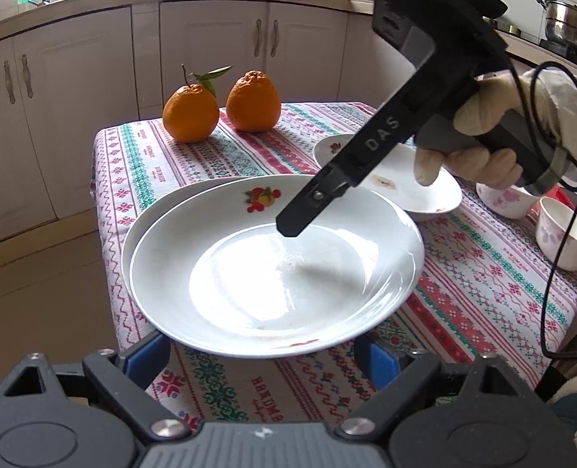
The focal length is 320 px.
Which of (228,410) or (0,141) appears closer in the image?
(228,410)

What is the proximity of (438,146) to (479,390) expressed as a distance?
0.542 feet

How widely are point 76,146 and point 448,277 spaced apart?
1066mm

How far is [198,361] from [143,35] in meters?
0.990

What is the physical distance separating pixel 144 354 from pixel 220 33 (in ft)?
3.587

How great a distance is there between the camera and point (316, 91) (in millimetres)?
1264

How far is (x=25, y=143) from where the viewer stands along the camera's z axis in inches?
28.84

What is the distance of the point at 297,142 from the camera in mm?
454

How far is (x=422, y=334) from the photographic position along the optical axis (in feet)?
0.703

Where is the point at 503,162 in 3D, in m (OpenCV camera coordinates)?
(0.144, -0.050, 0.178)

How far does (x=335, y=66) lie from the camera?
4.043 feet

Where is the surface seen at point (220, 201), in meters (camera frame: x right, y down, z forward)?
(-0.048, -0.023, 0.222)

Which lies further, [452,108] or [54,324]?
[54,324]

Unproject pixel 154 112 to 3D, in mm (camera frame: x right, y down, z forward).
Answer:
(-438, -414, 961)

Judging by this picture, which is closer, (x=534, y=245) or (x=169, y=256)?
(x=169, y=256)

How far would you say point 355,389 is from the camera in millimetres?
178

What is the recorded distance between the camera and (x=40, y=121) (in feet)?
2.403

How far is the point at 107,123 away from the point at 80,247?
1.527ft

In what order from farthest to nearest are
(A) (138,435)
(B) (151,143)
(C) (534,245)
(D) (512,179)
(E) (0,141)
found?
(E) (0,141), (B) (151,143), (C) (534,245), (D) (512,179), (A) (138,435)

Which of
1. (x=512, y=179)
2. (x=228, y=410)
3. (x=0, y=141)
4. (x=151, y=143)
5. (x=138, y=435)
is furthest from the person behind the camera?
(x=0, y=141)

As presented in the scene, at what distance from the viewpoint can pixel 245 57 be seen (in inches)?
40.03

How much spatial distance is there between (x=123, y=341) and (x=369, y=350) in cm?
16.0

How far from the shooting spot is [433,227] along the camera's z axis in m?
0.327
